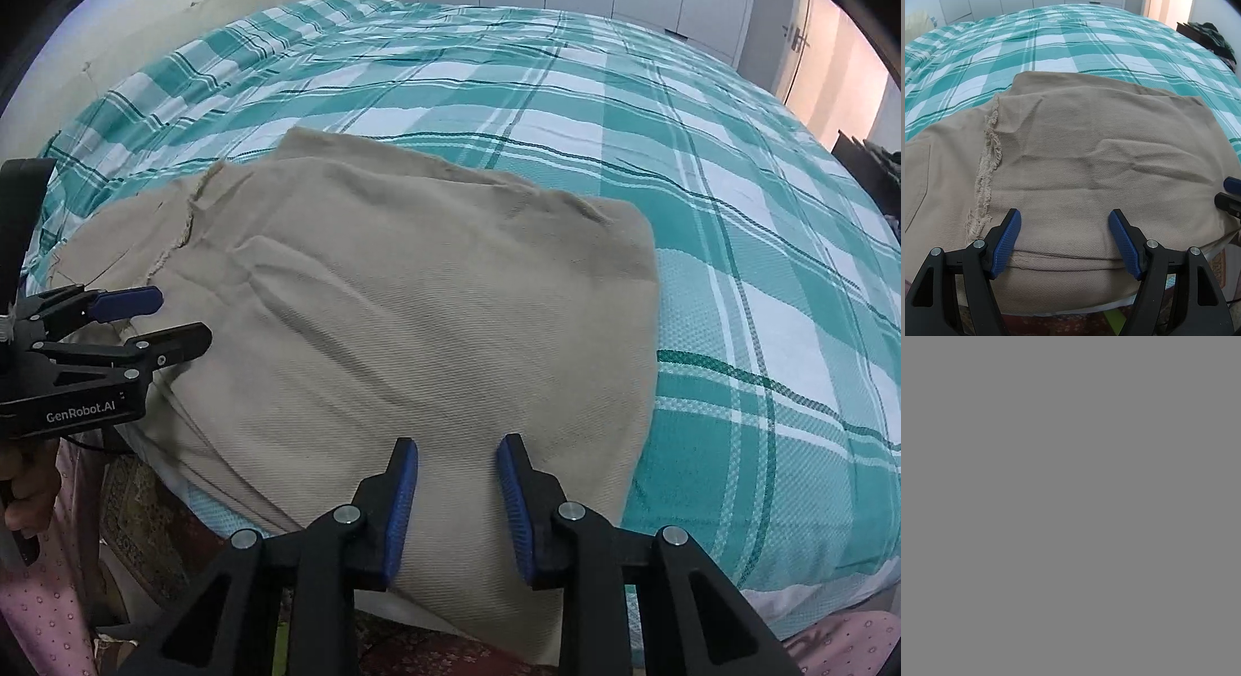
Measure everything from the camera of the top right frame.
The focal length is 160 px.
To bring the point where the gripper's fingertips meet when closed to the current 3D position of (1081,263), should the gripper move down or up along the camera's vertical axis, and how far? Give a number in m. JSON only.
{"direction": "down", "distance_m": 0.024}

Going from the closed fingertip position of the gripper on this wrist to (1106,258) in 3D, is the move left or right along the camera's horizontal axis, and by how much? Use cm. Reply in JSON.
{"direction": "right", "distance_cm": 3.1}

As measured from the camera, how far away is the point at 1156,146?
0.139 m

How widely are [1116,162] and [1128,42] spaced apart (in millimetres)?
422

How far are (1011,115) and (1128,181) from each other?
0.124m

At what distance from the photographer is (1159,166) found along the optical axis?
0.131 metres

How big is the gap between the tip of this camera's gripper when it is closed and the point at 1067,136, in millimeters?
65

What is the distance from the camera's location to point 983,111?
16.1 cm

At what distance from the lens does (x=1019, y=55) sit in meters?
0.287

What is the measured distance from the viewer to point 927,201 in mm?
108

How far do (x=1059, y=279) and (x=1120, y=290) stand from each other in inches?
1.85

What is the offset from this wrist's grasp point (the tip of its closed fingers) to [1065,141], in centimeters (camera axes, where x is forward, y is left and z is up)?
(0.7, -0.2, 6.0)

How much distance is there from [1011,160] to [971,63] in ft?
1.211

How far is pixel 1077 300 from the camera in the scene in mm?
81

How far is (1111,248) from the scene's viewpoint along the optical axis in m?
0.096

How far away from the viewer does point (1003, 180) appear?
120mm

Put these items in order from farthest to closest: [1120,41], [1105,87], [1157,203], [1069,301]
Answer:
[1120,41] → [1105,87] → [1157,203] → [1069,301]

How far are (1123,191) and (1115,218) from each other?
2.9 cm

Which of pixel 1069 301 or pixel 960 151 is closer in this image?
pixel 1069 301

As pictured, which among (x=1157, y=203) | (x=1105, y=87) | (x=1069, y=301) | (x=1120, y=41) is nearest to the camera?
(x=1069, y=301)

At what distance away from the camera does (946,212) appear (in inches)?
4.17

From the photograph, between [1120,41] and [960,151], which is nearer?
[960,151]

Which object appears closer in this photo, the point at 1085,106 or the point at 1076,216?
the point at 1076,216

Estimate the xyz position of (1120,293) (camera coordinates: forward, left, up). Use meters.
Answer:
(0.087, -0.036, -0.090)

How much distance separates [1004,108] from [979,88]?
15.6 centimetres

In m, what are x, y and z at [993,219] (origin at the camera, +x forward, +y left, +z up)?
(0.105, 0.059, -0.039)

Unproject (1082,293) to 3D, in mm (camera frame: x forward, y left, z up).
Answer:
(83, -8, -83)
